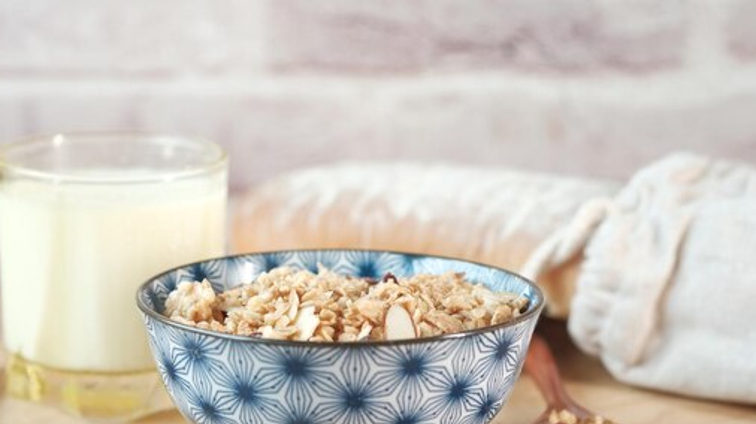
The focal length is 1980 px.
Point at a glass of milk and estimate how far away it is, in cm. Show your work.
Location: (96, 259)
Opposite edges: (57, 405), (132, 133)
Apparent span = sqrt((132 - 57)^2 + (405 - 133)^2) = 282 px
Physical span: about 10.0 cm
Distance from the camera = focal length * physical span / apparent span = 1980 * 10.0 / 282 = 70.2 cm
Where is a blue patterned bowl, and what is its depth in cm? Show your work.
Location: (338, 385)
Opposite edges: (162, 373), (511, 385)
Apparent span = sqrt((511 - 162)^2 + (385 - 373)^2) = 349 px
Physical span: about 10.7 cm
Distance from the camera = focal length * physical span / apparent span = 1980 * 10.7 / 349 = 60.7 cm
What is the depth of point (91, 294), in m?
0.70
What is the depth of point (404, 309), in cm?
61.3
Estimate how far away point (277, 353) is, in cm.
59.2
